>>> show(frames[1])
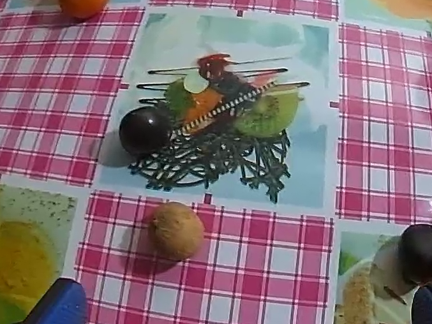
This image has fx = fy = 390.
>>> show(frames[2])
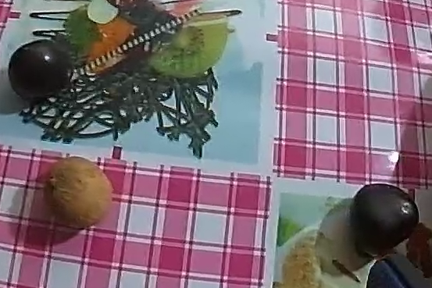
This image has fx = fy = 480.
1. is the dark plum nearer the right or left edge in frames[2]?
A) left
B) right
A
